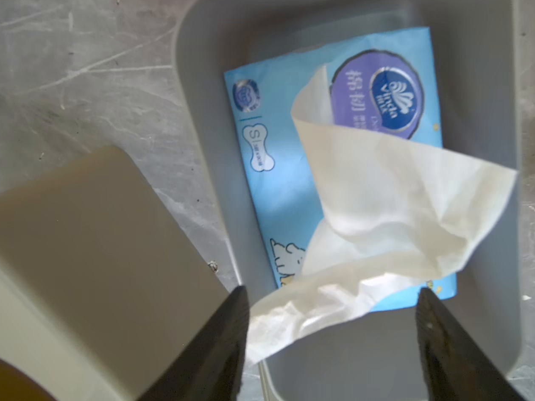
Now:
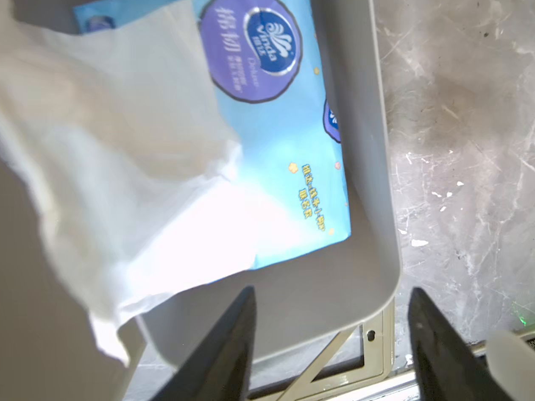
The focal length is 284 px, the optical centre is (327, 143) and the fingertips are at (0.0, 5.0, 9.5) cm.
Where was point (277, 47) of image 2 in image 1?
[398, 104]
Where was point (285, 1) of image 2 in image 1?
[410, 59]
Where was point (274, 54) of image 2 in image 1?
[394, 112]
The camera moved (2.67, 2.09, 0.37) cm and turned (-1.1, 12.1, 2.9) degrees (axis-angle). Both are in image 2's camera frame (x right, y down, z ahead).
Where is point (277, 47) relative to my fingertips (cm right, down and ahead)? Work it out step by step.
Match in image 1: (398, 104)
Lens distortion: small
Corrected for the turn = (398, 104) rotated by (1.1, -12.1, -2.9) degrees = (335, 98)
Parallax in x = 335 - 277 = 58 px
Pixels from centre = 335 - 327 = 8 px
Depth = (focal length * move right - pixels from centre * move ahead) / parallax = (284 * 2.67 - 8 * 0.37) / 58 = (758.28 - 2.96) / 58 = 755.32 / 58 = 13.0 cm
Right of the camera: about -2.3 cm
Down from the camera: about -4.1 cm
From the fingertips = (right, down, depth) - fingertips = (-2.3, -4.1, 13.0) - (0.0, 5.0, 9.5) = (-2.3, -9.1, 3.5) cm
Between the fingers? no
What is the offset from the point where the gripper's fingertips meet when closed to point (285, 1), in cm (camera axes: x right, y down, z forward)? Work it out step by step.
Match in image 1: (410, 59)
Lens distortion: small
Corrected for the turn = (410, 59) rotated by (1.1, -12.1, -2.9) degrees = (344, 54)
Parallax in x = 344 - 285 = 59 px
Pixels from centre = 344 - 327 = 17 px
Depth = (focal length * move right - pixels from centre * move ahead) / parallax = (284 * 2.67 - 17 * 0.37) / 59 = (758.28 - 6.29) / 59 = 751.99 / 59 = 12.7 cm
Right of the camera: about -1.9 cm
Down from the camera: about -6.0 cm
From the fingertips = (right, down, depth) - fingertips = (-1.9, -6.0, 12.7) - (0.0, 5.0, 9.5) = (-1.9, -11.0, 3.2) cm
Between the fingers? no
